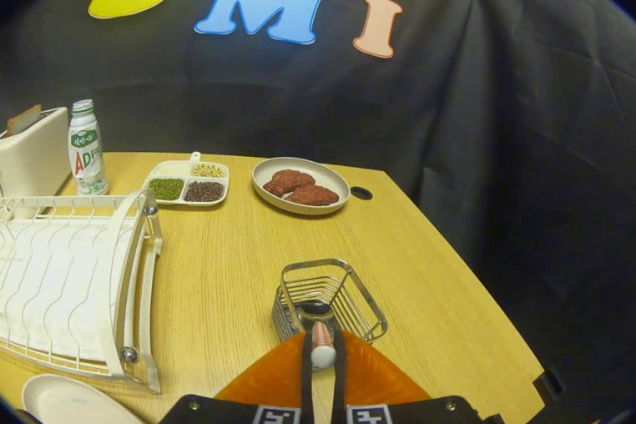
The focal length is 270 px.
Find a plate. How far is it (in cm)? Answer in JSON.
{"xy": [271, 166], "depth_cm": 60.1}
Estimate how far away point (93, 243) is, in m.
0.283
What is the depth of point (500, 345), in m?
0.331
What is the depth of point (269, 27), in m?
0.530
